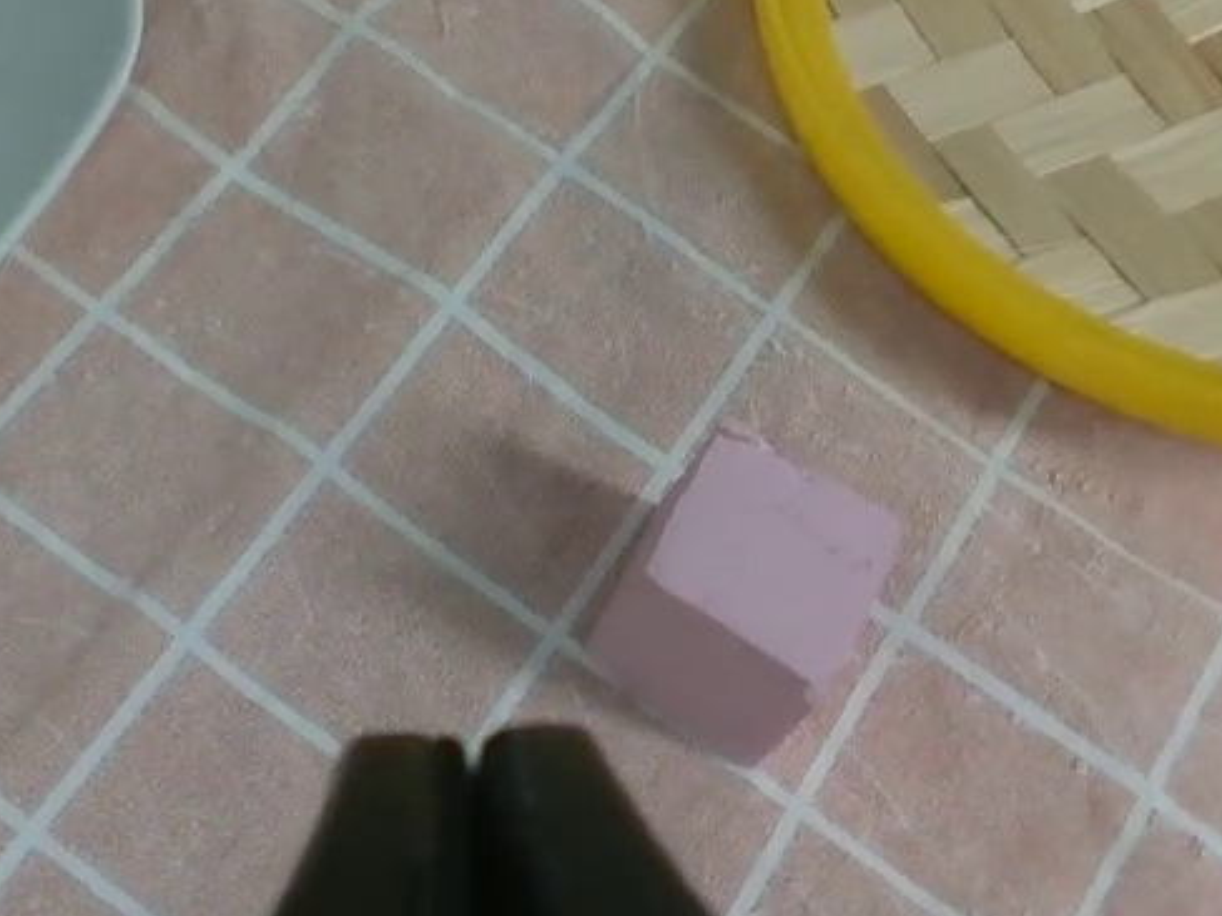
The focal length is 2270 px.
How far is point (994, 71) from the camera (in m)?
0.461
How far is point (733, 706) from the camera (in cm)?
36.7
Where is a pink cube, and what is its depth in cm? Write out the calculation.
Pixel: (751, 583)
Opposite edges: (673, 728), (815, 474)
Apparent size = √((815 − 673)² + (728 − 474)²) = 291 px
Physical size ≈ 4.8 cm
Depth = focal length × physical size ÷ apparent size = 2270 × 4.8 ÷ 291 = 37.4 cm
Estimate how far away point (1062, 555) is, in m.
0.410
